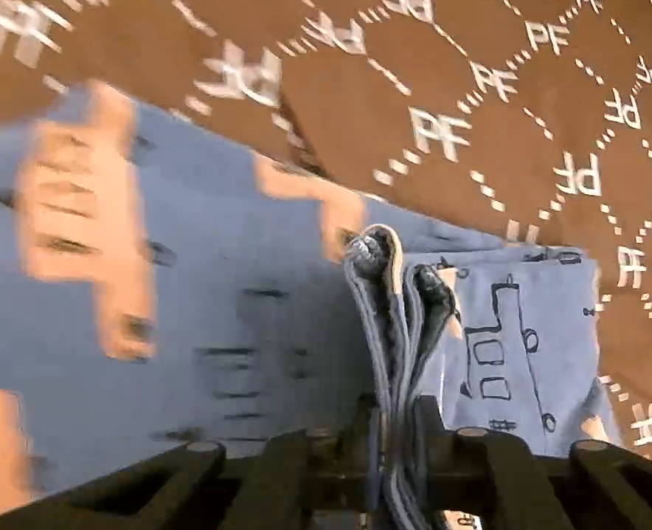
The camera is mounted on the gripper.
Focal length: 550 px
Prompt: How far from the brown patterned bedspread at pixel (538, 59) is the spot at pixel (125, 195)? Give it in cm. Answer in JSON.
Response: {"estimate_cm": 25.5}

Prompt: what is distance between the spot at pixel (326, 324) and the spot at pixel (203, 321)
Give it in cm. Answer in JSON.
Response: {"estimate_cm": 4.1}

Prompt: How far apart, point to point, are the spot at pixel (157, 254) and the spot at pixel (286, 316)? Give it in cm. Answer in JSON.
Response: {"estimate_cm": 4.5}

